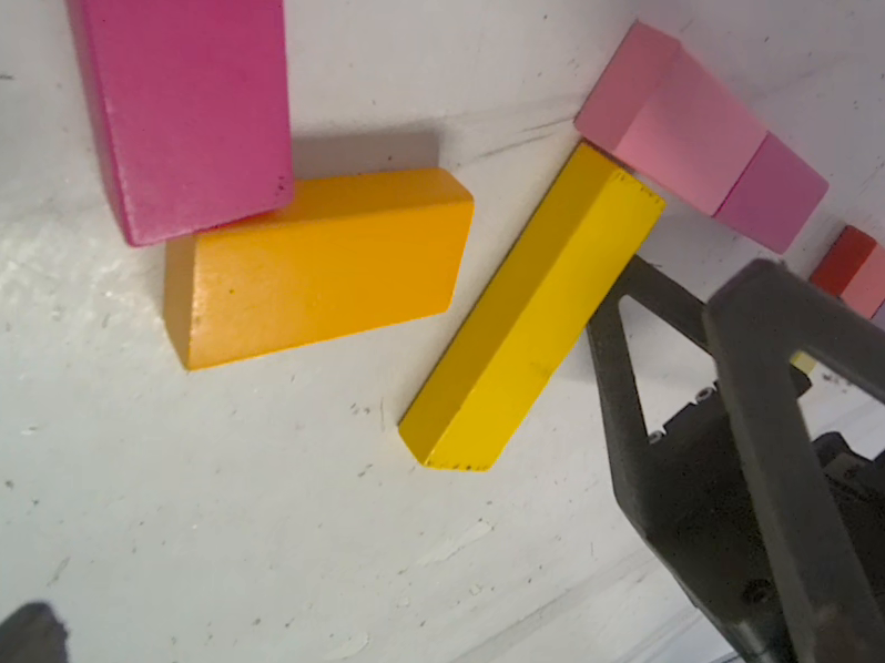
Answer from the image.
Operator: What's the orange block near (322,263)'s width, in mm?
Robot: 32 mm
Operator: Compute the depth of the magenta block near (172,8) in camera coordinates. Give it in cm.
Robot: 10.4 cm
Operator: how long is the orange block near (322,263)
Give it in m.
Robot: 0.063 m
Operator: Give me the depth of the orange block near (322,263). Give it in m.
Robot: 0.143 m
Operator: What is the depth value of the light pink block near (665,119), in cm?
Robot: 18.4 cm
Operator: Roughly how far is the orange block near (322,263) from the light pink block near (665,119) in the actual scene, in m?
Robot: 0.093 m
